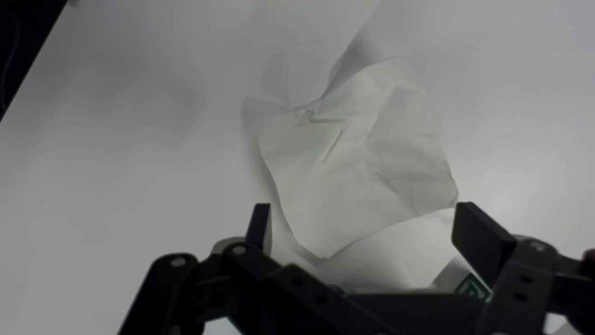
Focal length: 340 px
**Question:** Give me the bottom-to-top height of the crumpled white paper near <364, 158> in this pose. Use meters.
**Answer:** Its top is 0.017 m up.

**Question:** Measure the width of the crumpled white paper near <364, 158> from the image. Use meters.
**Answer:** Best guess: 0.110 m.

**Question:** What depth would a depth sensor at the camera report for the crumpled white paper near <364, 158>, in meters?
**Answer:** 0.243 m, roughly.

